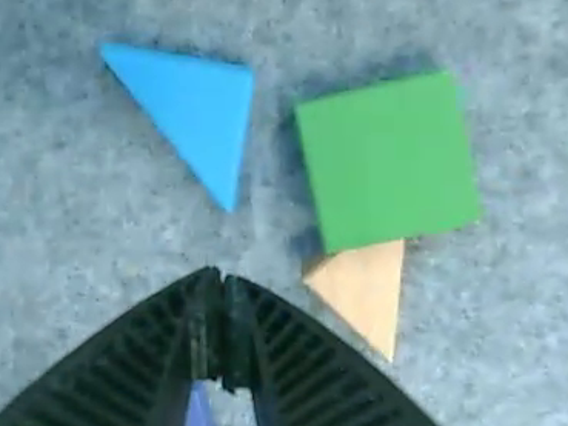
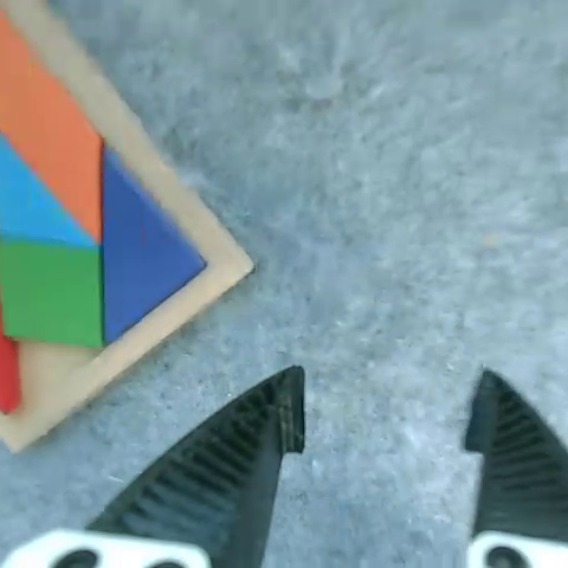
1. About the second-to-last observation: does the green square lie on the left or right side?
right
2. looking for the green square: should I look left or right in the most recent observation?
left
